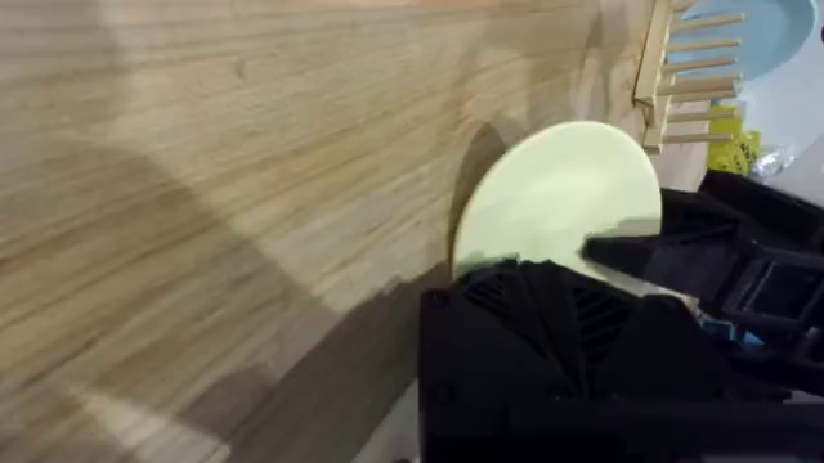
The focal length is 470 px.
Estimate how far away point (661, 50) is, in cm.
41.8
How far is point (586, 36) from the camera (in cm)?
30.3
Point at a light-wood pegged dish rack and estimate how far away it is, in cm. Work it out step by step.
Pixel: (664, 89)
Edge pixels: (639, 72), (738, 86)
Size in pixels = √((738 − 639)² + (86 − 72)²) = 100 px
Actual size ≈ 8.3 cm
Distance from the camera = focal length × actual size ÷ size in pixels = 470 × 8.3 ÷ 100 = 39.0 cm
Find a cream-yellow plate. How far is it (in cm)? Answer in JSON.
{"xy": [568, 190], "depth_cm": 19.9}
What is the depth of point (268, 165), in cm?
11.8
